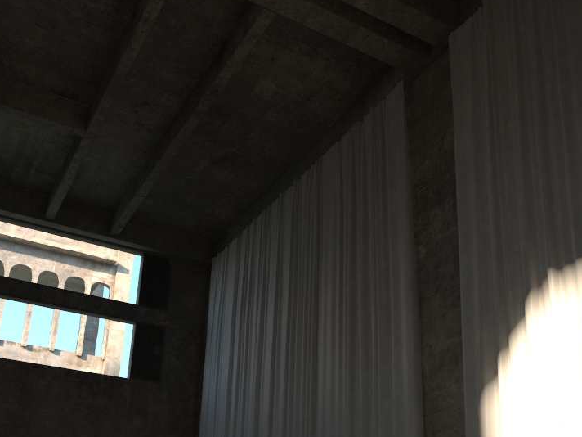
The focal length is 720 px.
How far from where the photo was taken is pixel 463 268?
8.93 meters

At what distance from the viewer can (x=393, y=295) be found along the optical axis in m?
10.1

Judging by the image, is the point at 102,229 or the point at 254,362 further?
the point at 102,229

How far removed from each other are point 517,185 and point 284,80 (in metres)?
5.50

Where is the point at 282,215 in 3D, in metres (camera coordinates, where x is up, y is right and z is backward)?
(0.04, -0.17, -14.45)

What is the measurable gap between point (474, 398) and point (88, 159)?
1003cm

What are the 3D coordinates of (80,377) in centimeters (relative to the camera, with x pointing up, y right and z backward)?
(-344, -457, -1551)

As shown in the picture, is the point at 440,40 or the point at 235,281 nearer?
the point at 440,40

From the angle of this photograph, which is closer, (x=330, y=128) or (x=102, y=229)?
(x=330, y=128)

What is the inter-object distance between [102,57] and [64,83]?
107cm

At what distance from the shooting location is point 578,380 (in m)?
6.82

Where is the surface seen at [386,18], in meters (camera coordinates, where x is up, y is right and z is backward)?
(2.79, 1.36, -10.70)

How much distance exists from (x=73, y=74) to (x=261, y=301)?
5214 millimetres

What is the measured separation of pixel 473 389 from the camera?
26.6 feet

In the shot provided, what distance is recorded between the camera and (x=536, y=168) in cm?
831

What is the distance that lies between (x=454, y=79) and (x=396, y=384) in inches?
169

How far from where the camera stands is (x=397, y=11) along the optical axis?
1058 cm

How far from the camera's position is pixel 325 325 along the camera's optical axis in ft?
38.3

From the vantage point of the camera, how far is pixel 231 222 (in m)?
17.3

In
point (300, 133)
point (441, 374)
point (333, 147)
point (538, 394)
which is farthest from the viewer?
point (300, 133)

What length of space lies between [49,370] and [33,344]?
2799 centimetres

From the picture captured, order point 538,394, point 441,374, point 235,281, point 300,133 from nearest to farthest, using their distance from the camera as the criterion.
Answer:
1. point 538,394
2. point 441,374
3. point 300,133
4. point 235,281

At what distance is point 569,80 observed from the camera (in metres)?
8.24
